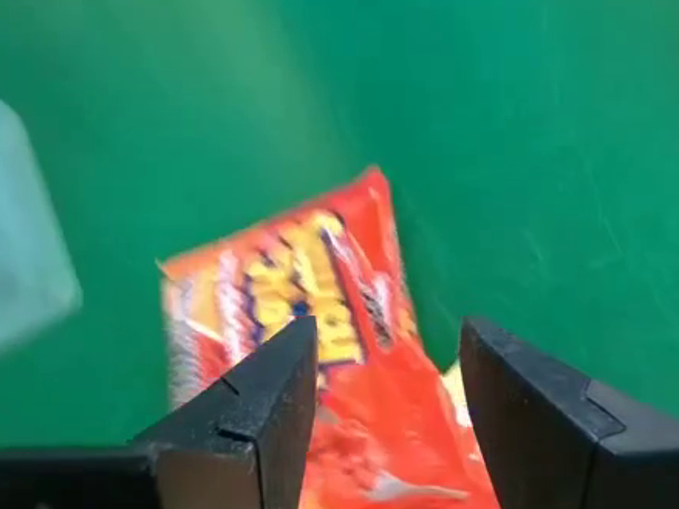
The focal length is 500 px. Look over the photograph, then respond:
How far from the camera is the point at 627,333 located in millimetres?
205

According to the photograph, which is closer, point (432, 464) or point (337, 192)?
point (432, 464)

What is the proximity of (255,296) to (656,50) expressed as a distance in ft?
0.69

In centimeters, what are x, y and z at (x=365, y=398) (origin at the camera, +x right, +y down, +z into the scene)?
(1.0, 5.2, 18.2)

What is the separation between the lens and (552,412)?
67mm

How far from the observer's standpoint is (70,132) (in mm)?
302

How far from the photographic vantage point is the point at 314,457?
0.18 meters

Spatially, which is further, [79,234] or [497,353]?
[79,234]

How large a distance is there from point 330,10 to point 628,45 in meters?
0.15

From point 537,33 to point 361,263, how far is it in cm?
14.4

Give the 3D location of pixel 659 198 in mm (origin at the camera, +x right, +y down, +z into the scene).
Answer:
(137, -24, 211)

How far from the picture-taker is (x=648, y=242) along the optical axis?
8.23 inches

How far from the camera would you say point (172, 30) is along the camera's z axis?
29.7cm

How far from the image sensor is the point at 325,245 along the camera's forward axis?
0.21m

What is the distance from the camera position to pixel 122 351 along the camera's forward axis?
0.27 m

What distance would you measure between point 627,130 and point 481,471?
15.9cm

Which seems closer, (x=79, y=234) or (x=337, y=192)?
(x=337, y=192)
